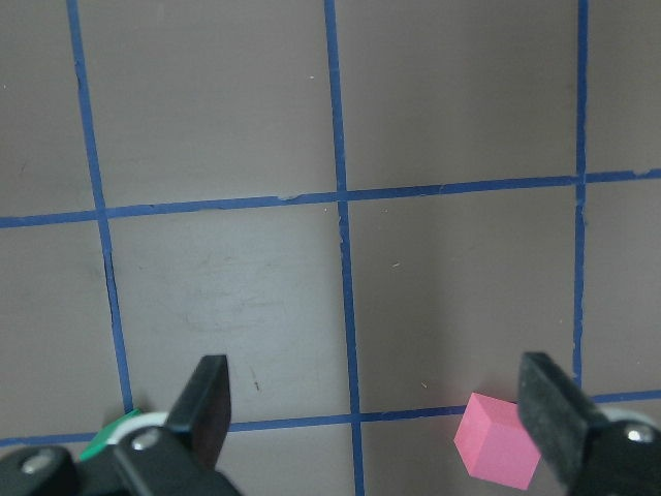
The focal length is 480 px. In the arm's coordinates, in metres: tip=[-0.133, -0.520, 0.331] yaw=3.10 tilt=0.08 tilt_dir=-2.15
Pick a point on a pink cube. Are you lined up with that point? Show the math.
Pink cube: pixel (498, 454)
Spot straight below the gripper: (345, 240)
Error right in the image ≈ 0.141 m
Error up in the image ≈ -0.199 m
Image right, in the arm's axes = (cos(yaw), sin(yaw)) = (cos(3.10), sin(3.10)) = (-0.999, 0.042)
Image up, in the arm's axes = (-sin(yaw), cos(yaw)) = (-0.042, -0.999)
Move = error right · image right + error up · image up = 0.141 · (-0.999, 0.042) + (-0.199) · (-0.042, -0.999) = (-0.133, 0.205) m
New position = tip + move = (-0.133, -0.520) + (-0.133, 0.205) = (-0.266, -0.315) m
Distance to move = √((-0.133)² + 0.205²) = 0.244 m
Lined up (within 0.02 m)? 0.244 ≥ 0.02, so no
